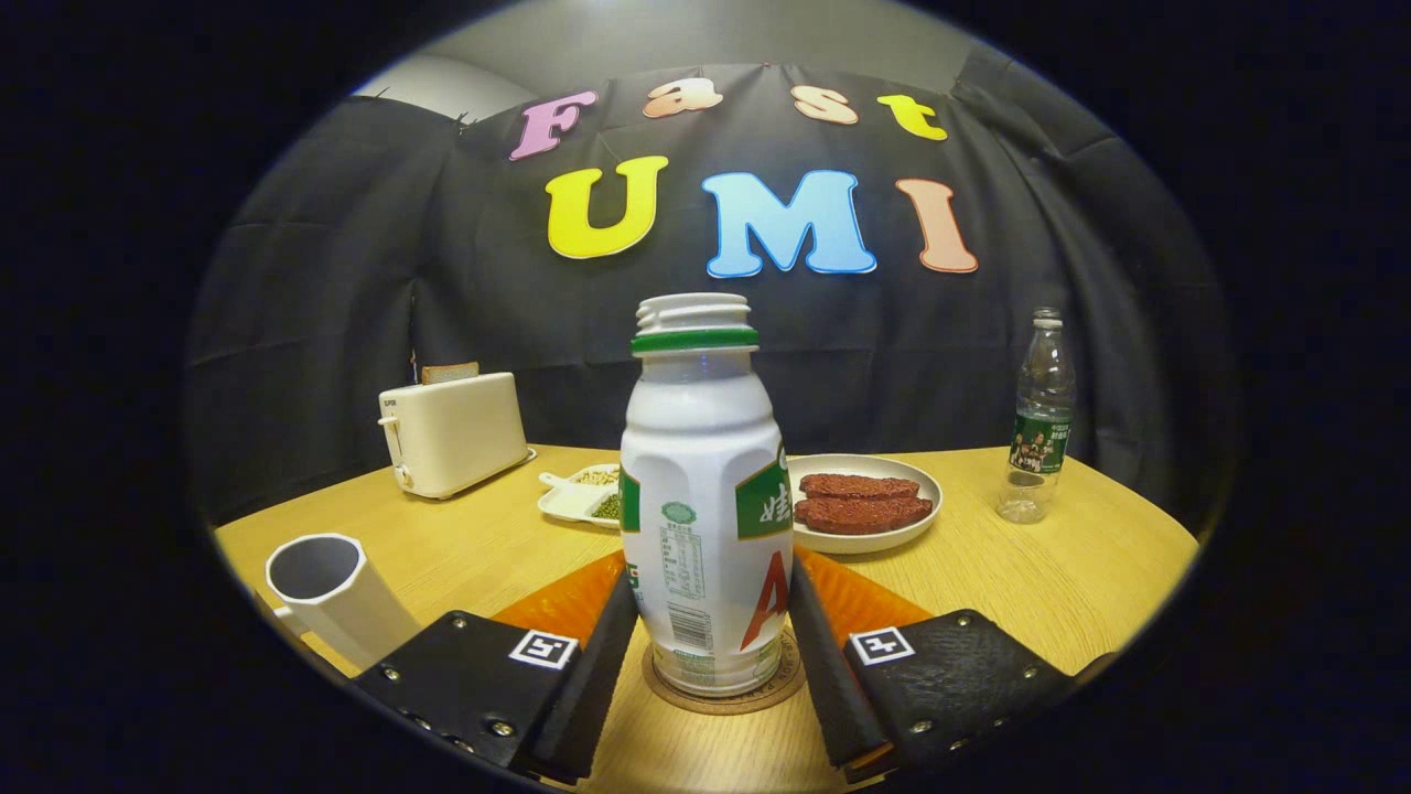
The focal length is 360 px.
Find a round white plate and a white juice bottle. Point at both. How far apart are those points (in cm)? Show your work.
Round white plate: at (816, 464), depth ≈ 39.4 cm
White juice bottle: at (708, 508), depth ≈ 9.4 cm
Gap across the image ≈ 12.3 cm
Depth gap = 39.4 - 9.4 = 30.0 cm
Straight-line distance = sqrt(gap across the image^2 + depth gap^2) = sqrt(12.3^2 + 30.0^2) = 32.4 cm
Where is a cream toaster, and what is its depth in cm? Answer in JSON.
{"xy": [453, 426], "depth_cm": 42.6}
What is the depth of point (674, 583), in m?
0.10
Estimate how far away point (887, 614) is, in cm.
8.4
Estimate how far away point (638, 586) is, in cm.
10.9
